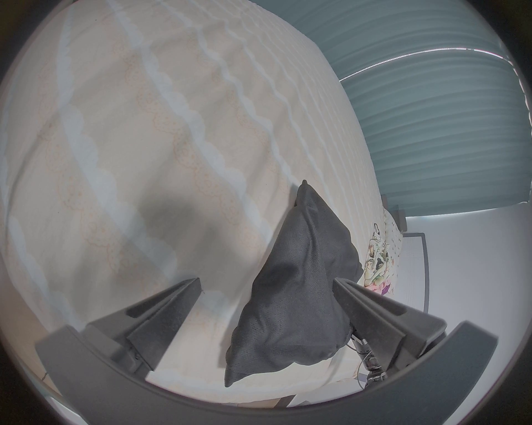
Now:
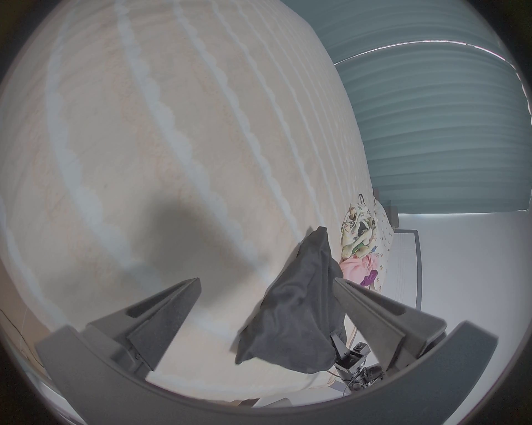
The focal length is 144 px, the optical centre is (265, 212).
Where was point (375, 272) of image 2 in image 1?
[387, 285]
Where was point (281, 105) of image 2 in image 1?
[341, 217]
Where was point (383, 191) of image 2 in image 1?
[390, 197]
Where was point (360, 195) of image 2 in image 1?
[375, 224]
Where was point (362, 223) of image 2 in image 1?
[379, 259]
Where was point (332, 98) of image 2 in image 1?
[356, 148]
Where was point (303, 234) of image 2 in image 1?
hidden
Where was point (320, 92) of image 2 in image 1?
[352, 158]
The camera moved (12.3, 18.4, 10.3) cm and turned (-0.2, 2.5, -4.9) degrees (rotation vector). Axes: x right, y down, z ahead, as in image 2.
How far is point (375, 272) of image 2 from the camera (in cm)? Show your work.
Same point in image 1: (387, 285)
Lens distortion: too large to triangulate
Depth by eye ≈ 51.1 cm
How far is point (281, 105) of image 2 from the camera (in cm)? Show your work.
Same point in image 1: (341, 217)
Lens distortion: too large to triangulate
Depth by eye ≈ 18.6 cm
